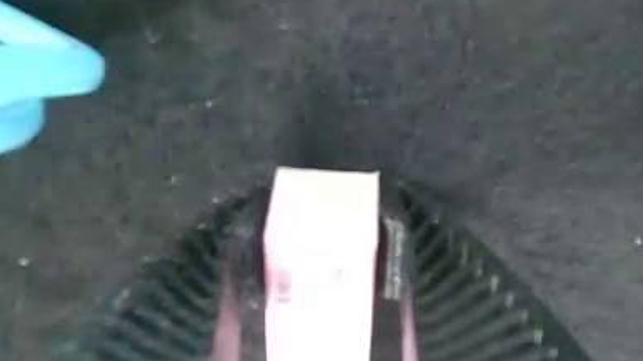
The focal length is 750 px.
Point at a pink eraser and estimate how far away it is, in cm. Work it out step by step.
Pixel: (322, 230)
Endpoints: (266, 327), (371, 332)
Size in the image = sqrt((371 - 266)**2 + (332 - 327)**2) = 105 px
Actual size ~ 1.7 cm
Depth = focal length * actual size / size in the image = 750 * 1.7 / 105 = 12.1 cm
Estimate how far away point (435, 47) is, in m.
0.12
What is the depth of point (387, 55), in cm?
11.7
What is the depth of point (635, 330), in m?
0.14
